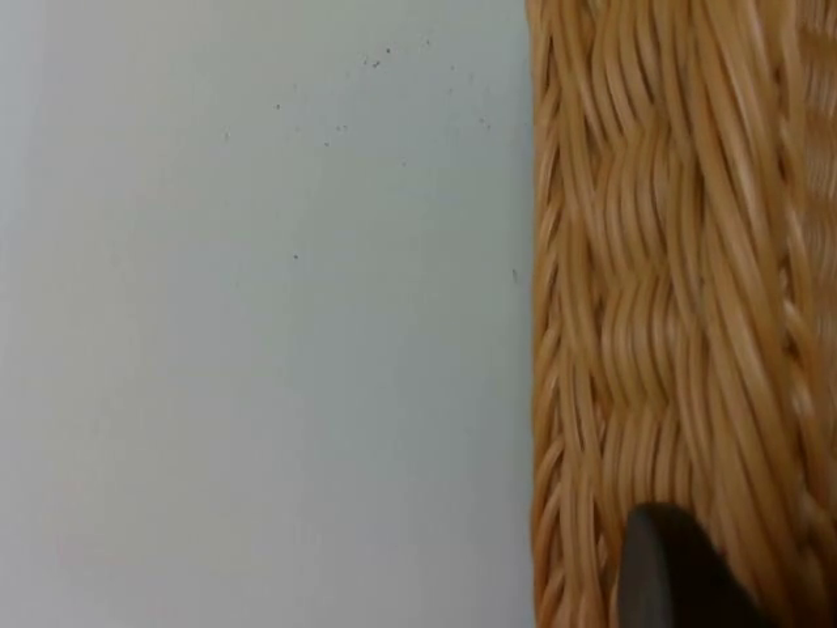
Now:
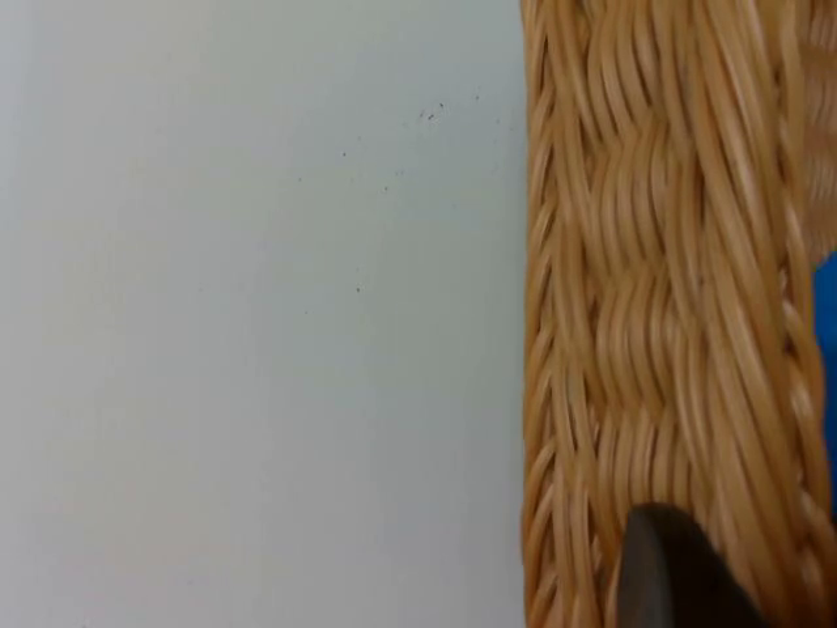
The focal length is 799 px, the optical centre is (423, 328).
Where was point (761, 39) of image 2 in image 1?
moved
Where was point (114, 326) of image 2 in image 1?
[14, 299]
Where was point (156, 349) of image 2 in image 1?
[64, 324]
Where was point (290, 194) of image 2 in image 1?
[218, 146]
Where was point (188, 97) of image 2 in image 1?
[95, 35]
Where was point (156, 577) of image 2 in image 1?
[72, 574]
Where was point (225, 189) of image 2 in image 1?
[141, 140]
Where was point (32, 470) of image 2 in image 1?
out of view
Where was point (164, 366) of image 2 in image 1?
[74, 343]
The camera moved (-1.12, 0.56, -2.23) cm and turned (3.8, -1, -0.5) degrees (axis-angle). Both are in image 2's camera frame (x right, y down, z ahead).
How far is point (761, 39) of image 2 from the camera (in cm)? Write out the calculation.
Match in image 1: it moved, so can't triangulate
Depth by eye ≈ 11.7 cm
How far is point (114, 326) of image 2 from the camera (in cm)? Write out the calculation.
Match in image 1: (14, 299)
Lens distortion: small
Corrected for the turn = (14, 299) rotated by (-3.8, 1, 0.5) degrees = (32, 349)
Parallax in x = 32 - 114 = -82 px
Pixels from centre = 32 - 423 = -391 px
Depth = (focal length · move right - pixels from centre · move ahead) / parallax = (799 · (-1.12) - (-391) · (-2.23)) / (-82) = (-894.88 - 871.93) / (-82) = -1766.81 / (-82) = 21.5 cm
